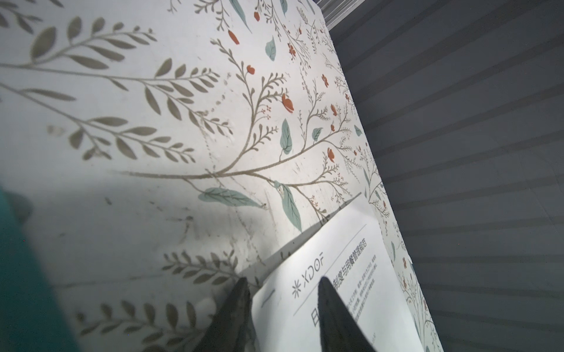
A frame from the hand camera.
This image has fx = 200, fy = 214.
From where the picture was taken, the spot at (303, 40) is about 0.246 meters away.
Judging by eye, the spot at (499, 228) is 0.330 meters from the camera.
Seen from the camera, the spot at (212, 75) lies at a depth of 0.120 meters.
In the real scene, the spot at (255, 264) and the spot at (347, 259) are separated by 0.112 meters, point to point.
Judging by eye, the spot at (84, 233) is 0.063 meters from the camera.
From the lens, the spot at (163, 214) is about 0.081 meters away.
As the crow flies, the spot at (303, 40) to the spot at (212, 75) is 0.175 meters.
